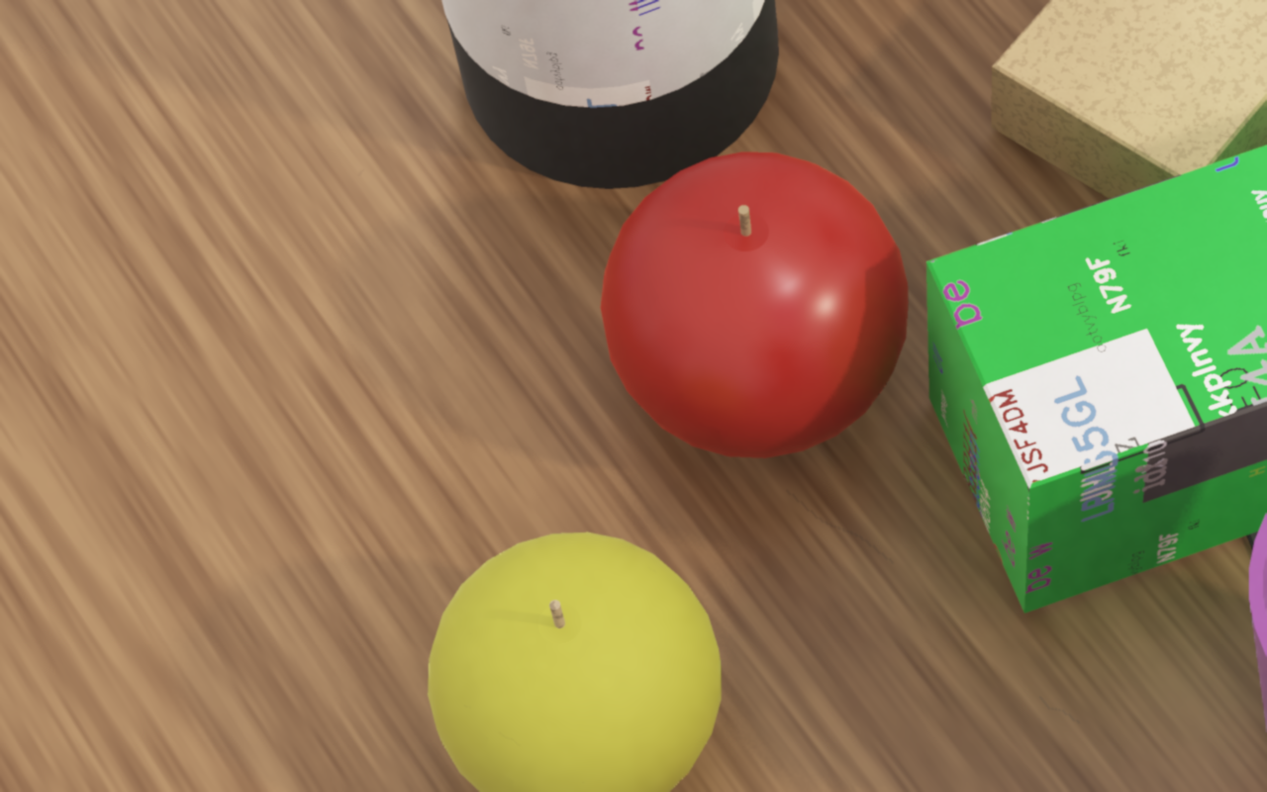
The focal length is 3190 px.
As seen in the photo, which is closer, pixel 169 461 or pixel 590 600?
pixel 590 600

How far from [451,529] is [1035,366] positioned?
163 mm

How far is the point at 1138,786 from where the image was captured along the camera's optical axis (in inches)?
30.08

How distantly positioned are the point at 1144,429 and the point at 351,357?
222 millimetres

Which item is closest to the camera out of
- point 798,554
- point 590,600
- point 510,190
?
point 590,600

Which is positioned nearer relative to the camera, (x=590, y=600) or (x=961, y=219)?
(x=590, y=600)

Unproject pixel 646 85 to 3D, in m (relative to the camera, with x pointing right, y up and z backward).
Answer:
(0.003, 0.080, -0.816)

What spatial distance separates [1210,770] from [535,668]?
168 mm

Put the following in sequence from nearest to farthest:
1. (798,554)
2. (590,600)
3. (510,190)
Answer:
(590,600) → (798,554) → (510,190)

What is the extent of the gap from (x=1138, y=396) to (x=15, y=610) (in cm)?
29.1

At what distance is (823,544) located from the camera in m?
0.80

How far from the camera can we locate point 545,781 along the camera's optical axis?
2.391 feet

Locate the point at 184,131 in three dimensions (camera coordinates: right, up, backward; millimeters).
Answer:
(-124, 73, -879)

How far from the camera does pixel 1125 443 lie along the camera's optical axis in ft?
2.39

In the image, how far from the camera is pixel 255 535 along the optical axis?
818 millimetres

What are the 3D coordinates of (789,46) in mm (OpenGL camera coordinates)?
(43, 96, -874)

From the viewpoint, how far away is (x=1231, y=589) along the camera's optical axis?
786 millimetres

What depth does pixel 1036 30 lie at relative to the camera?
83.1cm

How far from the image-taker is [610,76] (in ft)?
2.66

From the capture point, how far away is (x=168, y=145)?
0.88 metres

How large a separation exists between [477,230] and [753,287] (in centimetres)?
12.1

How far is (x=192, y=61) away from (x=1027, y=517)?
0.949 ft
